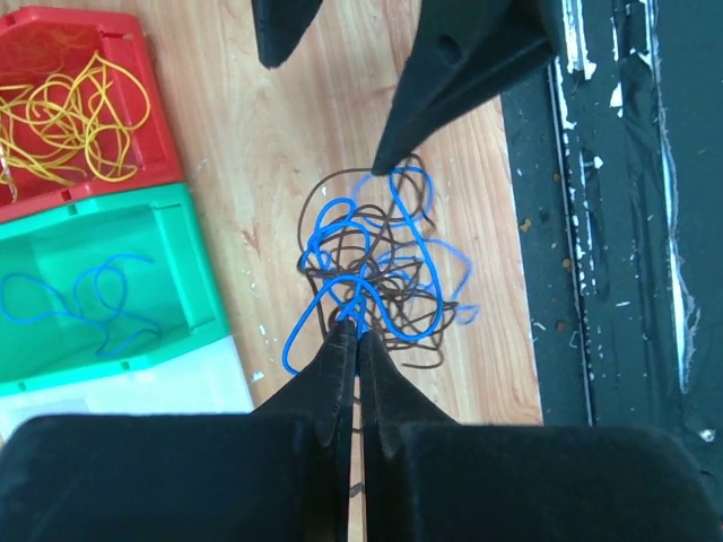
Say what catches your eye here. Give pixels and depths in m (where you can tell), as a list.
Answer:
- red bin (156, 136): 0.347 m
- blue strand (76, 299)
- tangled cables (375, 271)
- desk (246, 147): 0.377 m
- green bin (200, 294): 0.364 m
- black strip (607, 282): 0.357 m

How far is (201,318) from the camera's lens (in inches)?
14.31

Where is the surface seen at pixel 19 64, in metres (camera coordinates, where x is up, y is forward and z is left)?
(0.148, 0.346, 0.245)

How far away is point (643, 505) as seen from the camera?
0.031 m

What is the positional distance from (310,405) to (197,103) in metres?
0.349

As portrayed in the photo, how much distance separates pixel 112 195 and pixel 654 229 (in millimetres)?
377

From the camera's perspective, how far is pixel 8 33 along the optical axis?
308 mm

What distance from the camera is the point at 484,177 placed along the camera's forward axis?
35.6 cm

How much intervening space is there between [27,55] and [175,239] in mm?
162

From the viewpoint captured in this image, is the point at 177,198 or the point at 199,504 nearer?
the point at 199,504

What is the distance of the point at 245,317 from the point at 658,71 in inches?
13.74

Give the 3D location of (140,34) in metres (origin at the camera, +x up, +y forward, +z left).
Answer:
(0.169, 0.346, 0.158)

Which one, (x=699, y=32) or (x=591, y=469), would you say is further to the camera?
(x=699, y=32)

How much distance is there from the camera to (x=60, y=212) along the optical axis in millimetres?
323

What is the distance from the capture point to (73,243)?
0.412 meters

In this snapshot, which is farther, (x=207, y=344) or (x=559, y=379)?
(x=559, y=379)

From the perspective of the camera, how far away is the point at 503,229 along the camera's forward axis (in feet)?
1.182

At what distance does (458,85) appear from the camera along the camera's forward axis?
16.9 centimetres
